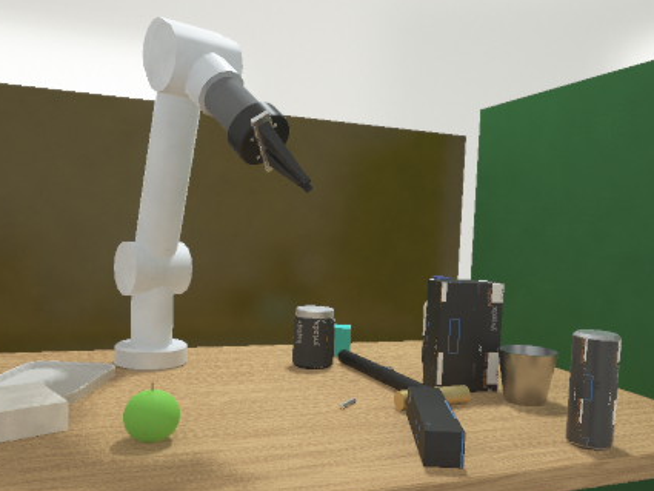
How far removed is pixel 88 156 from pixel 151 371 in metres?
0.469

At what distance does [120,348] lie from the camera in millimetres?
1000

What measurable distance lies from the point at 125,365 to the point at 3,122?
1.720 feet

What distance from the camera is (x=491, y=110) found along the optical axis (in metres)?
1.360

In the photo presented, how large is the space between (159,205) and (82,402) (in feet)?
1.061

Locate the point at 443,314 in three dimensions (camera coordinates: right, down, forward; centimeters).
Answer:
(17.7, 10.5, 91.5)

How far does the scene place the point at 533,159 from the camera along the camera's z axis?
121.9 centimetres

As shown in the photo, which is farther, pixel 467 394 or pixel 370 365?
pixel 370 365

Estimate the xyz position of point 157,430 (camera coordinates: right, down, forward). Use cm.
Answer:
(-17.9, 19.7, 65.0)

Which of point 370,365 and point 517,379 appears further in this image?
point 370,365

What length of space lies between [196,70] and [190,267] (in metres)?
0.357

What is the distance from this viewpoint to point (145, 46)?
95.2 centimetres

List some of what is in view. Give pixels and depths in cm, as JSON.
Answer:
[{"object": "hammer", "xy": [399, 380], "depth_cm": 90.5}, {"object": "jar", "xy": [313, 337], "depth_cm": 103.5}, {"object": "can", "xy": [593, 388], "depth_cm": 68.3}]

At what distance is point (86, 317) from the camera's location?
1217mm

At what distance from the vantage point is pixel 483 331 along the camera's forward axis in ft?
3.048

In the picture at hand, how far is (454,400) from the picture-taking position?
843mm

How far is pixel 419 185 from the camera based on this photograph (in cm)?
145.3
